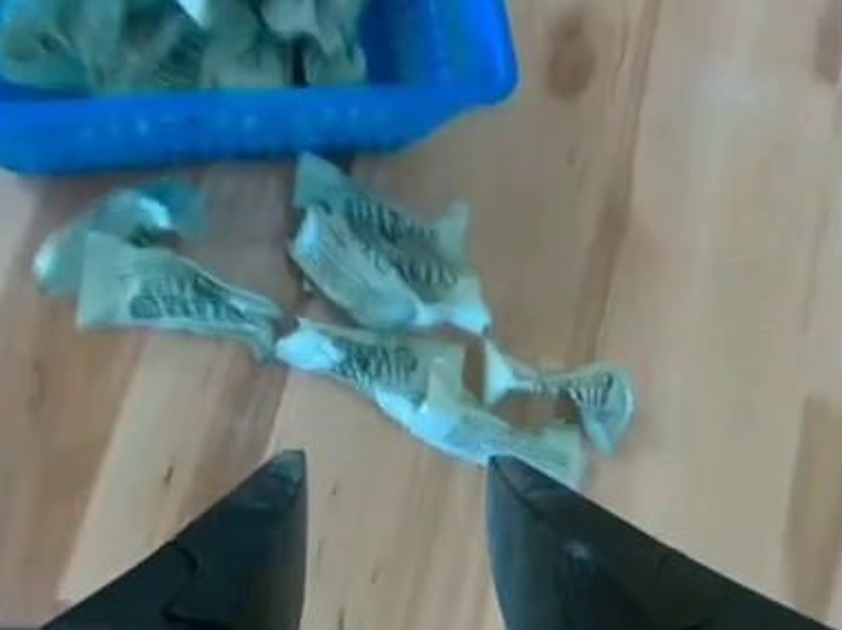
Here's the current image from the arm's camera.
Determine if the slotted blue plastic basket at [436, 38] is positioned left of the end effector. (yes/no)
No.
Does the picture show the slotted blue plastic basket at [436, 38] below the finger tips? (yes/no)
No.
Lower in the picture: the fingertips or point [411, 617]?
Point [411, 617].
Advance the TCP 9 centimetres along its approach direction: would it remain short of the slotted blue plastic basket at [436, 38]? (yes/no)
Yes.
